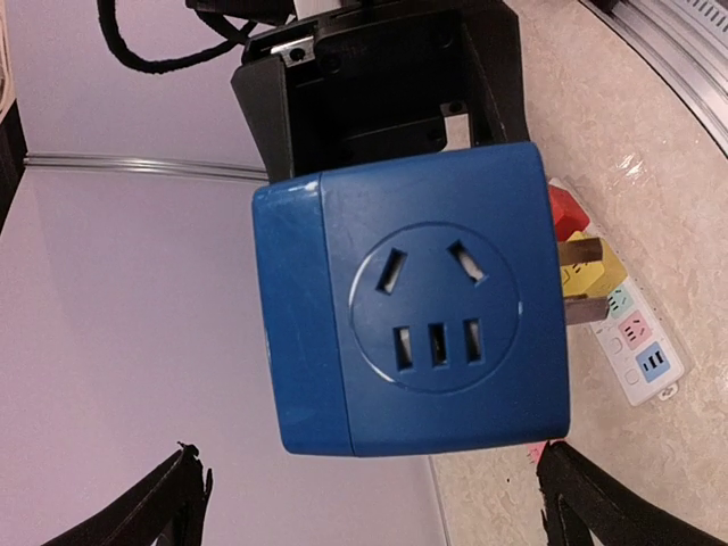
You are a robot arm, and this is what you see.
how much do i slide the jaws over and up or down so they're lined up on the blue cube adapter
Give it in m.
0.01 meters to the right / 0.06 meters up.
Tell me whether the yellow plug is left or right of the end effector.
Right.
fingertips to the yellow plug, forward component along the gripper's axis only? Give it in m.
Approximately 0.27 meters.
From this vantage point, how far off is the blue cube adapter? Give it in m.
Approximately 0.07 meters.
